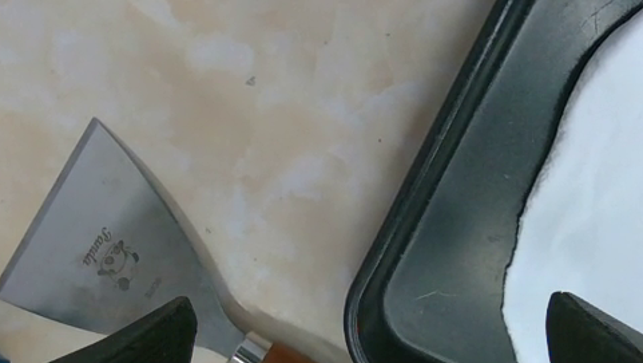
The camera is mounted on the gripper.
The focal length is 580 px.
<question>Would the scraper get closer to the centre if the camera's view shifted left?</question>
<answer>yes</answer>
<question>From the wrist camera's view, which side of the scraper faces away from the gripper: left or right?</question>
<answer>left</answer>
